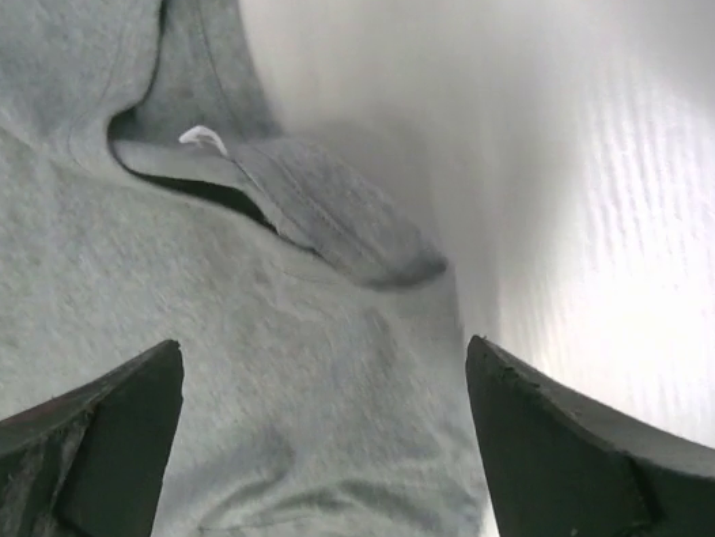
Point to a grey shirt.
=> (x=245, y=341)
Point to a small white label.
=> (x=201, y=137)
